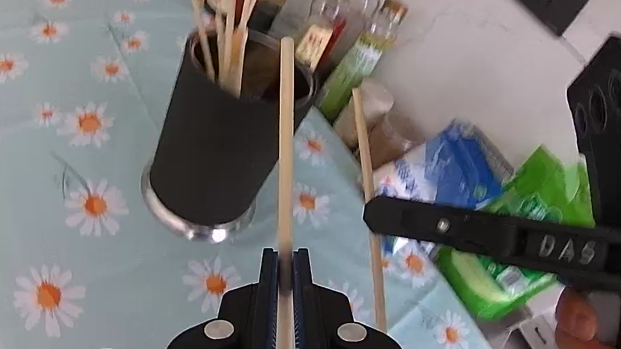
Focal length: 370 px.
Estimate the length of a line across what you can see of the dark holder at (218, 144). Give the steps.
Actual span: about 19.8 cm
Edges: (188, 237), (254, 31)
Span in pixels = sqrt((254 - 188)^2 + (237 - 31)^2) = 216 px
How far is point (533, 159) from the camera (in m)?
0.358
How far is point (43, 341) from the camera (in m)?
0.212
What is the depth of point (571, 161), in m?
0.346
